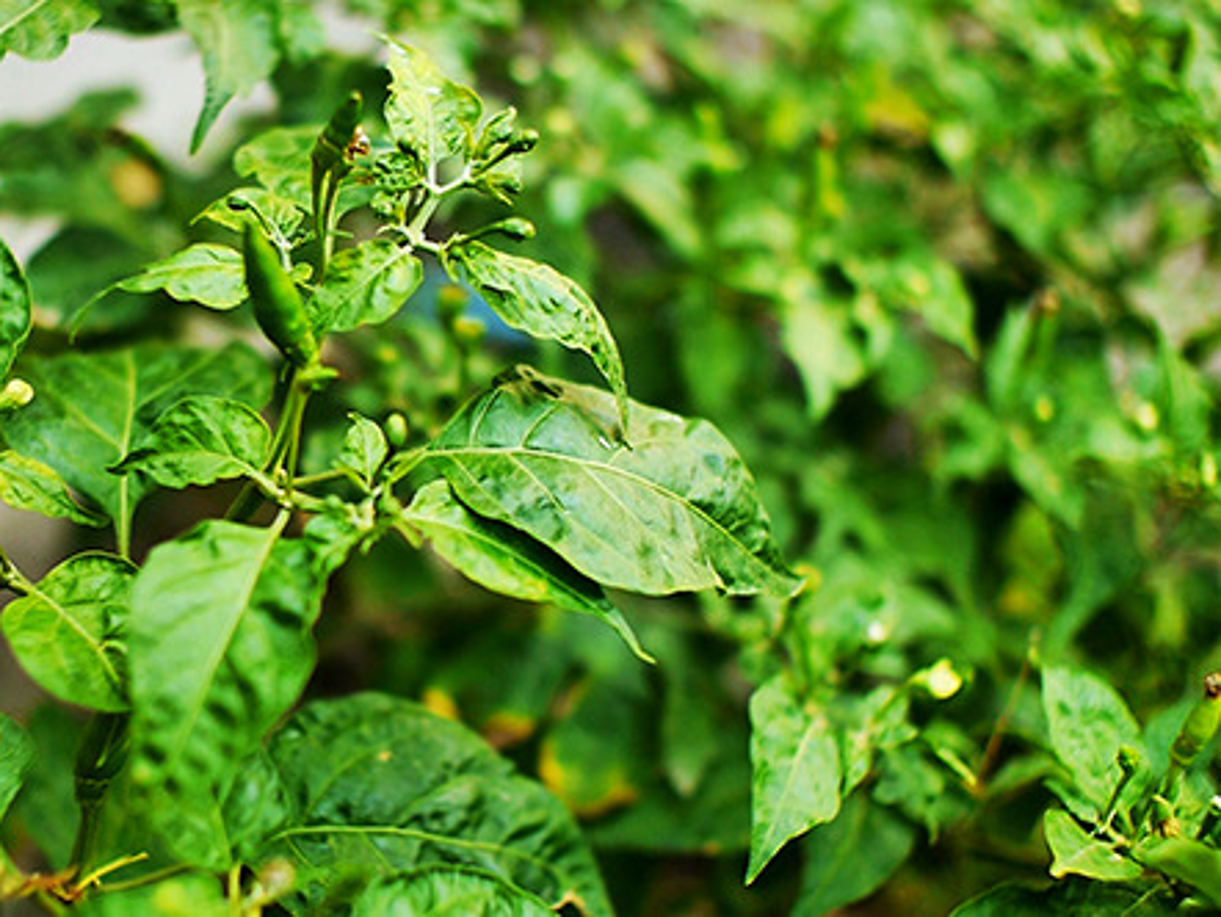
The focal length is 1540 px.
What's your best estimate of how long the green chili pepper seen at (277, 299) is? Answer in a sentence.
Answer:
Judging from the image, the green chili pepper seen at (277, 299) is about 2.6 centimeters long.
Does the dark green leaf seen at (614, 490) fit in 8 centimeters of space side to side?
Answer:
yep
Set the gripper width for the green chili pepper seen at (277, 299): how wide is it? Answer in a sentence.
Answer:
The width across the green chili pepper seen at (277, 299) works out to 0.8 centimeters.
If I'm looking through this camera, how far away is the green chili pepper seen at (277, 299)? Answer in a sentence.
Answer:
The green chili pepper seen at (277, 299) appears at a camera distance of 25.6 centimeters.
